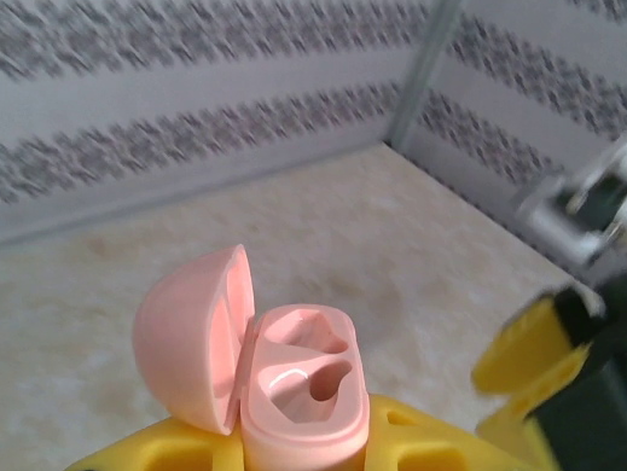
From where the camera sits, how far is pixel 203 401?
0.07m

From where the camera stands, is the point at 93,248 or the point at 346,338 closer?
the point at 346,338

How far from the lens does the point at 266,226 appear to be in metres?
0.62

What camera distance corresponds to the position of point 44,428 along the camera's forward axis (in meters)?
0.37

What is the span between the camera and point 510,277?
0.67 meters

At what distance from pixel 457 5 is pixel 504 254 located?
1.339 ft

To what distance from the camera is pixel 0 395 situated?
37.8 centimetres

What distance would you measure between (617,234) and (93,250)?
49.1 cm

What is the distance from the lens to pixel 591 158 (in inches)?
27.91

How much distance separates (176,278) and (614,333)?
0.18 meters

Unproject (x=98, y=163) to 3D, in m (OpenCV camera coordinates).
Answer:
(-0.249, -0.083, 0.543)

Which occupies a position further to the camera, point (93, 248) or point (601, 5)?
point (601, 5)

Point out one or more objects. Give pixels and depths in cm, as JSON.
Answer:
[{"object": "pink case", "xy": [300, 438], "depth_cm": 6.5}]

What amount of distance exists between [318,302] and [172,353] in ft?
1.59

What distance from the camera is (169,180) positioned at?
2.072 ft

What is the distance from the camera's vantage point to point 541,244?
798mm

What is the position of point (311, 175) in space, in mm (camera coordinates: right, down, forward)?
(-4, -93, 745)
